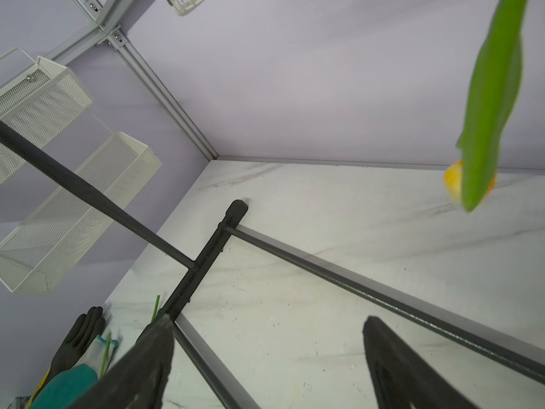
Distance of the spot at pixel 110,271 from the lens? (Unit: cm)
60.8 cm.

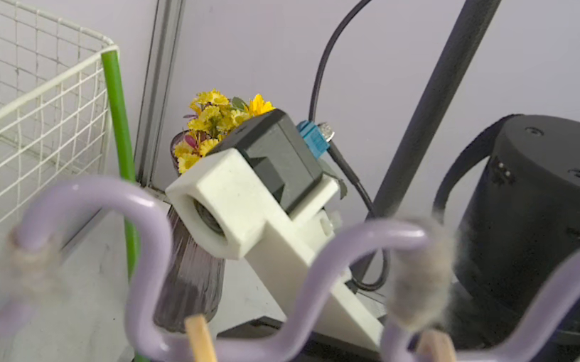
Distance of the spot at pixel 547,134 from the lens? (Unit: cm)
19.5 cm.

